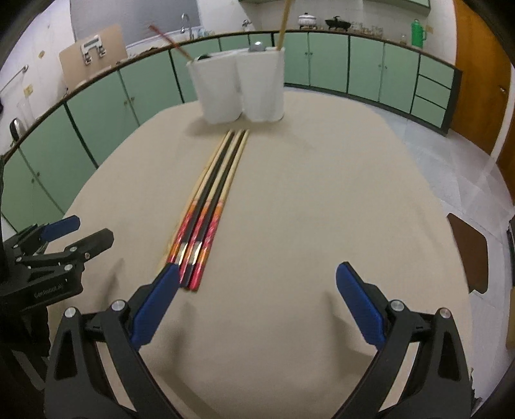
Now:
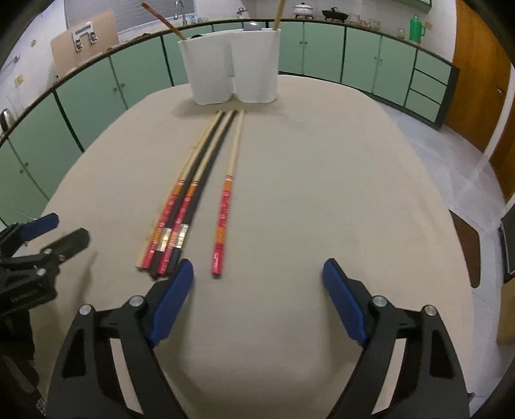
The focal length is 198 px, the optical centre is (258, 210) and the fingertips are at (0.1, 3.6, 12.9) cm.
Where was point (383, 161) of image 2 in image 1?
[386, 176]
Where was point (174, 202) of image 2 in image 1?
[189, 219]
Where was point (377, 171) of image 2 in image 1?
[379, 187]
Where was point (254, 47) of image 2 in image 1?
[259, 68]
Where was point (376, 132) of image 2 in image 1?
[379, 148]
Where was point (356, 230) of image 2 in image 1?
[359, 243]
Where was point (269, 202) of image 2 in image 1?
[277, 219]
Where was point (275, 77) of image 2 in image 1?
[281, 96]
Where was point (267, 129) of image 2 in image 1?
[275, 148]
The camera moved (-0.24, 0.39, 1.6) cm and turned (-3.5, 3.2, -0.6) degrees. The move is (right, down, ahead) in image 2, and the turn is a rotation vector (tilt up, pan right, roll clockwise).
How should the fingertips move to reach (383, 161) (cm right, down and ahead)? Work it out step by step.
Match in image 1: (386, 176)
Lens distortion: too large to triangulate
Estimated depth ≈ 18.4 cm
Right of the camera ≈ 14.1 cm
Down from the camera ≈ -5.5 cm
Offset = (right, down, depth) − fingertips = (14.1, -5.5, 18.4) − (0.1, 3.6, 12.9) = (14.0, -9.1, 5.5) cm
Would the fingertips close on that exact spot? no
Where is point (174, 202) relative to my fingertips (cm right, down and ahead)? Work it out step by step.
Match in image 1: (189, 219)
Lens distortion: small
With the camera's turn undone = (189, 219) rotated by (3.5, -3.2, 0.6) degrees = (176, 206)
Shift in y = 206 − 202 = 4 px, too small to triangulate
Estimated depth ≈ 16.0 cm
Right of the camera ≈ -7.2 cm
Down from the camera ≈ -0.7 cm
Offset = (right, down, depth) − fingertips = (-7.2, -0.7, 16.0) − (0.1, 3.6, 12.9) = (-7.3, -4.3, 3.1) cm
Would the fingertips close on that exact spot? no
